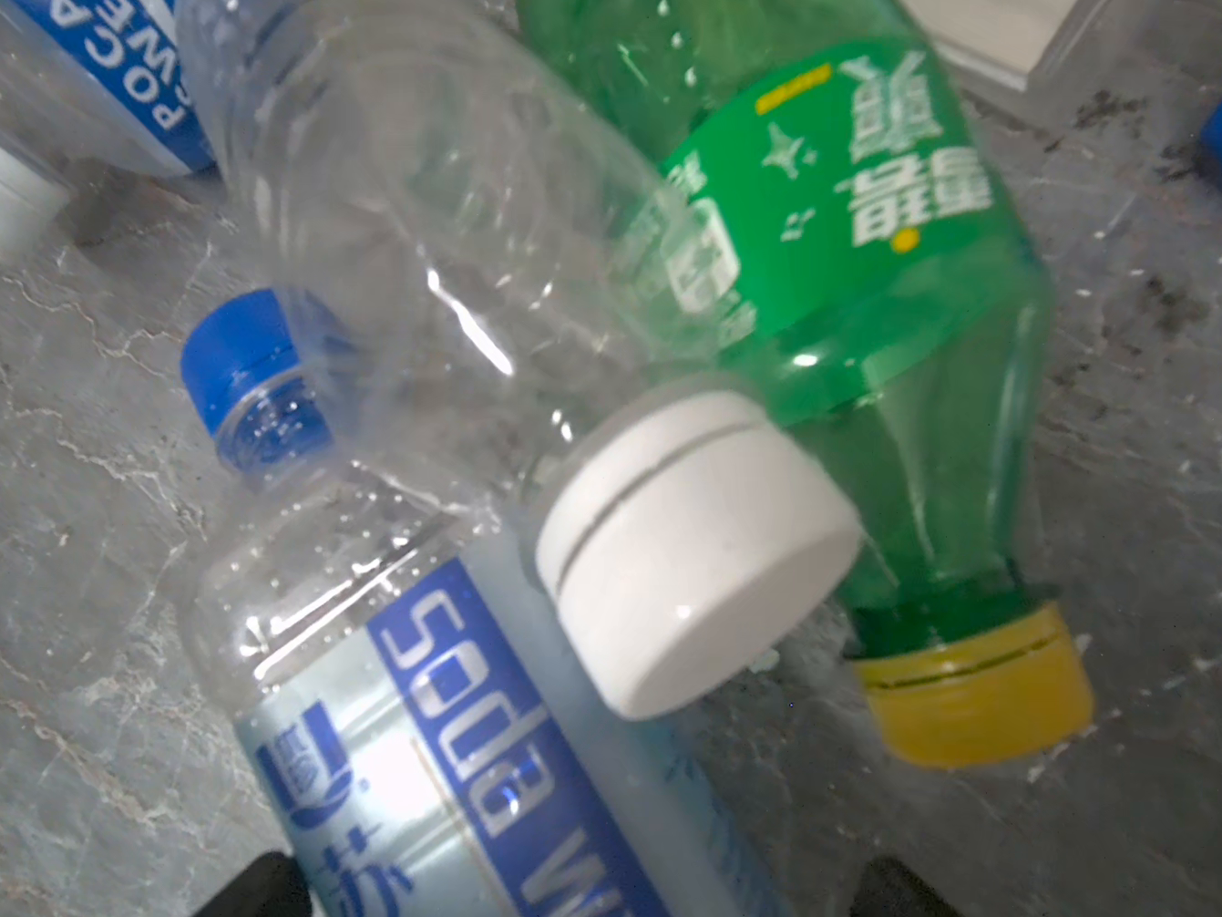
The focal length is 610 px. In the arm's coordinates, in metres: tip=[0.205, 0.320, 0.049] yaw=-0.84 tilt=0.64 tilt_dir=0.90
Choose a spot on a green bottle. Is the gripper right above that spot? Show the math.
Green bottle: pixel (866, 268)
Where the gripper would land: (574, 882)
Gap right in the picture ≈ 0.040 m
Gap up in the picture ≈ 0.078 m
Picture right, in the arm's axes = (cos(yaw), sin(yaw)) = (cos(-0.84), sin(-0.84)) = (0.667, -0.745)
Picture up, in the arm's axes = (-sin(yaw), cos(yaw)) = (0.745, 0.667)
Move = gap right * picture right + gap up * picture up = 0.040 * (0.667, -0.745) + 0.078 * (0.745, 0.667) = (0.085, 0.022) m
Goal = tip + move = (0.205, 0.320) + (0.085, 0.022) = (0.290, 0.342) m
Length of the move = sqrt(0.085^2 + 0.022^2) = 0.088 m
Lined up (within 0.02 m)? 0.088 >= 0.02, so no
